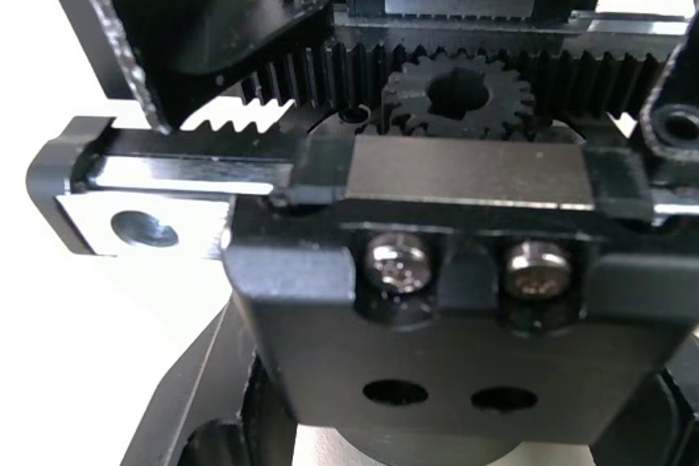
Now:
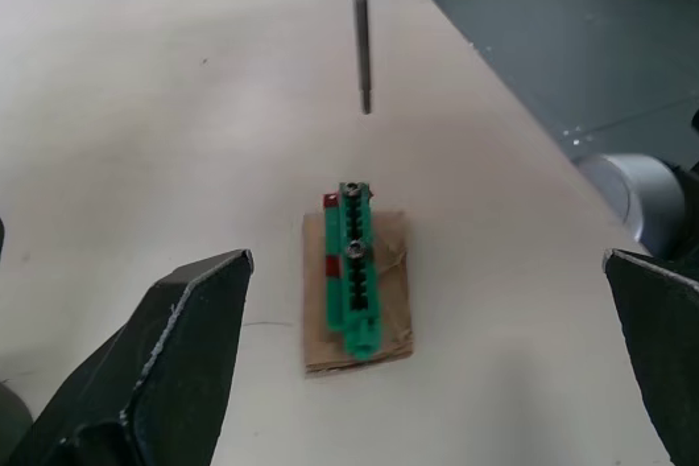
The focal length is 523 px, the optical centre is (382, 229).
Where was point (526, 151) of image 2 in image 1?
out of view
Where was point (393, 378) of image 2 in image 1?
out of view
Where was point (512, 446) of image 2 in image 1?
out of view
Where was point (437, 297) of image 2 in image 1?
out of view
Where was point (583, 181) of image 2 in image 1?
out of view
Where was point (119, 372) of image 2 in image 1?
on the gripper
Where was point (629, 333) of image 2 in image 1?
on the gripper
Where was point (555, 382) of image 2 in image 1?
out of view
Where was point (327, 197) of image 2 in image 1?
out of view
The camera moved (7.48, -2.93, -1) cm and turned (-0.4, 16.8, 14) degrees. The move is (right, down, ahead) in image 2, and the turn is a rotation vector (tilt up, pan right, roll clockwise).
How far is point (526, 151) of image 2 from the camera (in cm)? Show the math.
Same point in image 1: out of view, so can't triangulate
Estimated depth ≈ 18.1 cm
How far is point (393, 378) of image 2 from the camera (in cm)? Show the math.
Same point in image 1: out of view, so can't triangulate
Estimated depth ≈ 12.8 cm
